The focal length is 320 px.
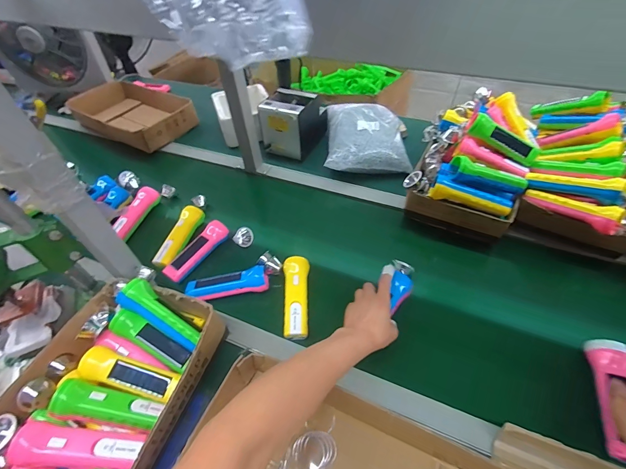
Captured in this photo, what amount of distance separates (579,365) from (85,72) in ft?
5.433

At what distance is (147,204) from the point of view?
0.786m

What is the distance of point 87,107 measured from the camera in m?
1.136

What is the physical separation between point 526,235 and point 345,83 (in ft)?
3.577

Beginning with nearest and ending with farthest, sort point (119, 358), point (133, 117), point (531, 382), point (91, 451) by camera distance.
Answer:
point (91, 451) < point (119, 358) < point (531, 382) < point (133, 117)

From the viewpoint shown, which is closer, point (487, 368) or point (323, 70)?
point (487, 368)

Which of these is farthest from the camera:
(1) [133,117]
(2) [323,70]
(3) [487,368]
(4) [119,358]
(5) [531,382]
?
(2) [323,70]

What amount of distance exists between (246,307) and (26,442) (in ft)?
1.178

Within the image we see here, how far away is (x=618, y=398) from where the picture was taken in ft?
1.315

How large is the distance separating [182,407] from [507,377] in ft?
2.091

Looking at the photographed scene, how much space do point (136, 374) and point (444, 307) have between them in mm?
720

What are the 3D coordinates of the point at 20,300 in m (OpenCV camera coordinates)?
(-0.517, 0.117, 0.561)

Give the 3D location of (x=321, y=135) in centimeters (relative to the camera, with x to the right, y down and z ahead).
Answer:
(2.7, -30.5, 98.0)

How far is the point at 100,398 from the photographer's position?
0.452 meters

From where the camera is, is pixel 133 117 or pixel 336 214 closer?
pixel 336 214

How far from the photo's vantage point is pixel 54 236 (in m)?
0.488

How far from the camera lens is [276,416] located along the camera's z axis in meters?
0.302

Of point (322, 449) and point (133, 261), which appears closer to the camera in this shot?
point (322, 449)

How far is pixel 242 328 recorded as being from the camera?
58.4cm

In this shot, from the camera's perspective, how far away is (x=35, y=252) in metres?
0.494

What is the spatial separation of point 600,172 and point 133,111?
54.19 inches

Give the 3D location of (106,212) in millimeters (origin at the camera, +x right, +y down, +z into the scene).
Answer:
(-323, -34, 497)

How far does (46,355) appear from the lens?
1.604 feet
